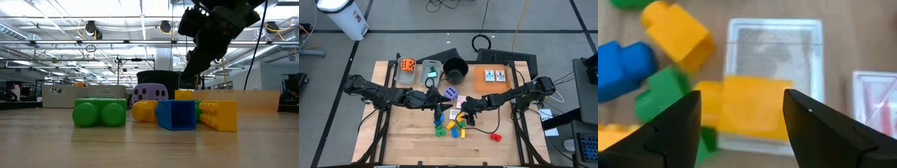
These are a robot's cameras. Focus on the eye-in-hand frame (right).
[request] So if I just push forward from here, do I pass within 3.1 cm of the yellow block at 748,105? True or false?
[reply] True
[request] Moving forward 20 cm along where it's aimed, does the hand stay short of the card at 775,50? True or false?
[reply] False
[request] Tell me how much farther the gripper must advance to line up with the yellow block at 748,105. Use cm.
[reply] 2.1
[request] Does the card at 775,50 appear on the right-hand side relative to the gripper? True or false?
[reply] True
